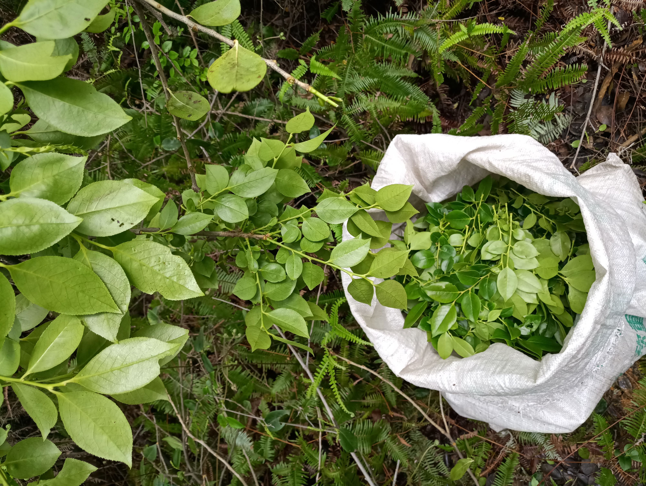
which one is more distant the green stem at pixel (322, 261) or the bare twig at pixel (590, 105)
the bare twig

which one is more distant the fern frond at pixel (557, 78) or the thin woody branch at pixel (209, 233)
the fern frond

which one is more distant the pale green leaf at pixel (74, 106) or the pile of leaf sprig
the pile of leaf sprig

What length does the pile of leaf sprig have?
403 millimeters

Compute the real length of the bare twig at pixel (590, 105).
295 millimeters

